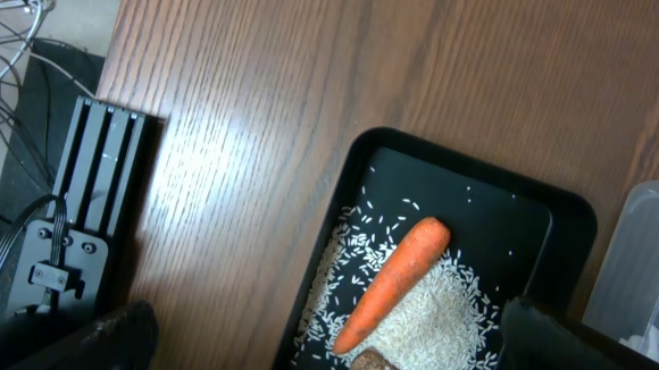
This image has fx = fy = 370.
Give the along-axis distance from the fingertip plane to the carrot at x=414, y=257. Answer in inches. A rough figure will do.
Still 6 inches.
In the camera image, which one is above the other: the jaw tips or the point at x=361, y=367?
The jaw tips appear above the point at x=361, y=367 in the camera image.
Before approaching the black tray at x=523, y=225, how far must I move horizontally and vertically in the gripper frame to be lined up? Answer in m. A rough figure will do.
Shift 0.16 meters to the right and 0.09 meters down.
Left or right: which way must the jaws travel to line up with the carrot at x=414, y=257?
Right!
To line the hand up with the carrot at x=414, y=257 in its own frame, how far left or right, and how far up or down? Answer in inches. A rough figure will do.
To line the gripper up with the carrot at x=414, y=257 in its own frame, it should move 3 inches to the right and 4 inches down.
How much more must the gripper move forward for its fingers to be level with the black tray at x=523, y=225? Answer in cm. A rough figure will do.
Looks like 18 centimeters.
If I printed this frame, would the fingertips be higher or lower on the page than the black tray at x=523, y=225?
The fingertips are lower in the frame.
